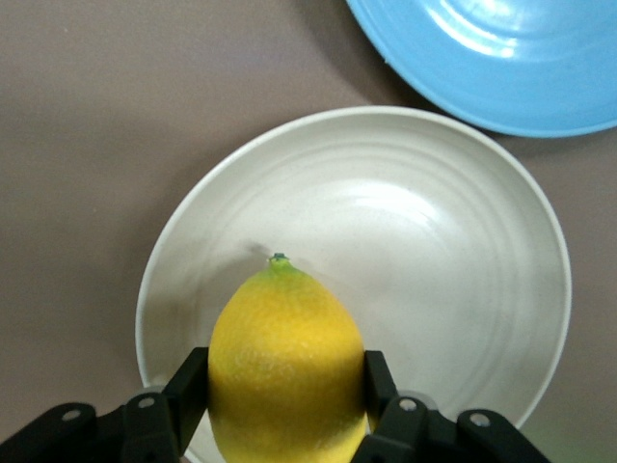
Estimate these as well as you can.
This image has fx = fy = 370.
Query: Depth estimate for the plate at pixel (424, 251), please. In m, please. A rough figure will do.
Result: 0.19m, roughly.
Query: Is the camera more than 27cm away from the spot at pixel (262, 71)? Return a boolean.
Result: false
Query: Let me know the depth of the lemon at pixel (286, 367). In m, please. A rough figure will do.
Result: Around 0.12m.
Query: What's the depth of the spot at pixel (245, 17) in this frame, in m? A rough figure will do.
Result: That's 0.15m.
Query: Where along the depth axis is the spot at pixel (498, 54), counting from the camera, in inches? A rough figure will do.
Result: Its depth is about 6in.
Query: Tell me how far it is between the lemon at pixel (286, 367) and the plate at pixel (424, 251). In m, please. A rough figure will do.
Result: roughly 0.10m
